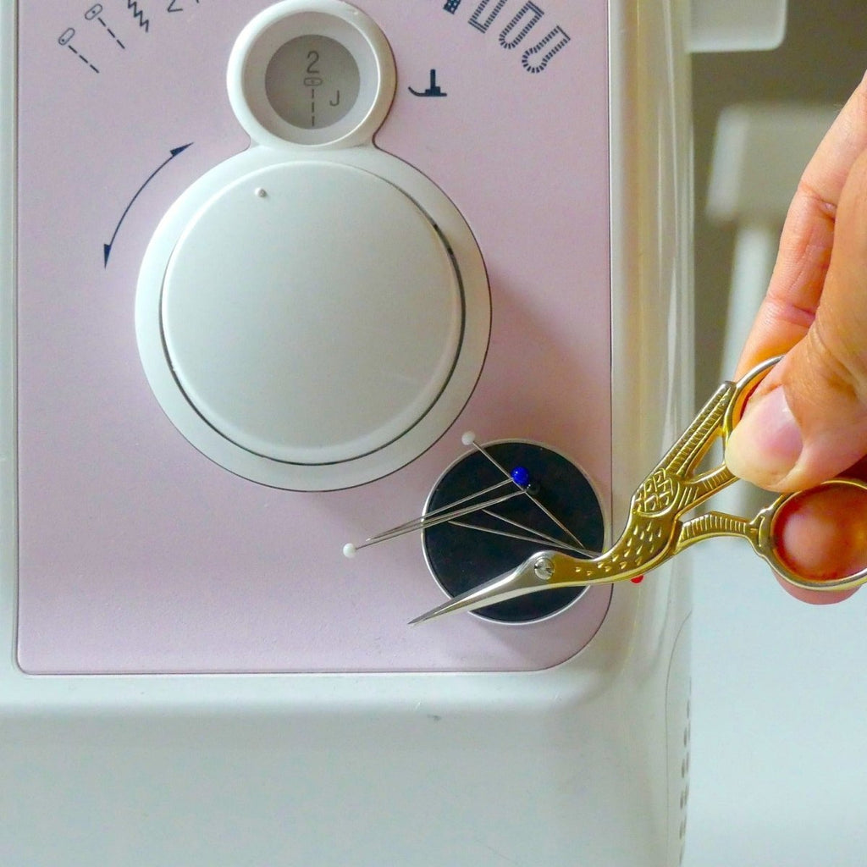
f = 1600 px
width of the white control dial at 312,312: 5.8cm
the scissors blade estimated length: 2.9cm
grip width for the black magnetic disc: 3.6cm
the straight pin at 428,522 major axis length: 3.8cm
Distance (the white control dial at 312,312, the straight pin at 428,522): 4.8cm
